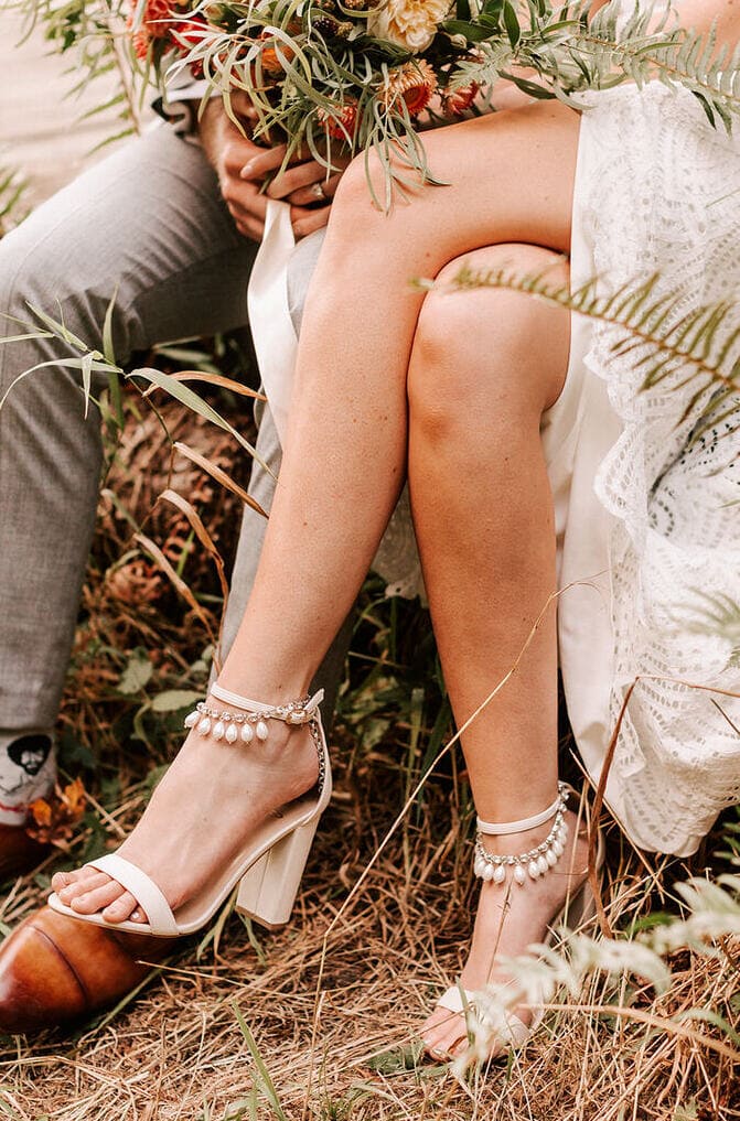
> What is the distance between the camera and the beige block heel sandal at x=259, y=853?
Estimated at 1.23 metres.
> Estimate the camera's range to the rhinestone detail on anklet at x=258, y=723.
About 1.19 metres.
